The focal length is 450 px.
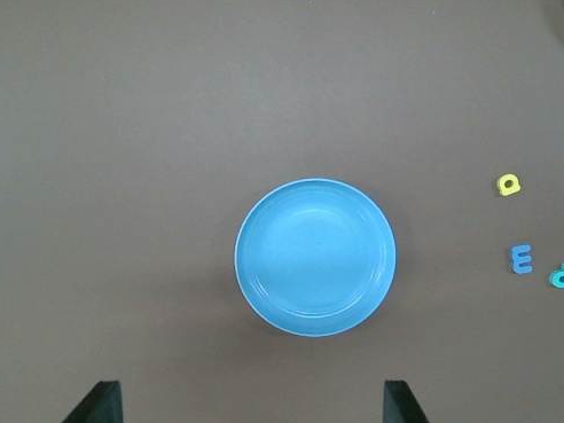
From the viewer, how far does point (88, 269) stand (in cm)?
56.6

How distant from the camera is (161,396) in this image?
58.1cm

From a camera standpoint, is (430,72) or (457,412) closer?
(430,72)

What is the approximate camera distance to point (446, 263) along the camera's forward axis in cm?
56.7

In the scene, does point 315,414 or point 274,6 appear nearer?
point 274,6

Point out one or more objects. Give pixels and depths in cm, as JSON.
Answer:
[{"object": "blue plate", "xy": [315, 258], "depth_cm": 55.9}]

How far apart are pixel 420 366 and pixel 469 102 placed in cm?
34.3

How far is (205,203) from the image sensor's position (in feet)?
1.835

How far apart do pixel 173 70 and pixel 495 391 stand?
58.7cm

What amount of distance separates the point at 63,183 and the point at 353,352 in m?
0.429

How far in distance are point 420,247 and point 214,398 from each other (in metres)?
0.334

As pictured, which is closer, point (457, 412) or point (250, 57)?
point (250, 57)

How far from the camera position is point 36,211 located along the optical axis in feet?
1.836

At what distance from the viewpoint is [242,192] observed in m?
0.558

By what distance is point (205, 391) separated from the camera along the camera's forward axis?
581 millimetres

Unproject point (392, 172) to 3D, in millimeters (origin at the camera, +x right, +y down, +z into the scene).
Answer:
(138, -48, 557)

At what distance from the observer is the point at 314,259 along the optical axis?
1.834ft

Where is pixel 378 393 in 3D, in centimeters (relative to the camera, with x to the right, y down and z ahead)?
(12.9, 24.2, 58.2)
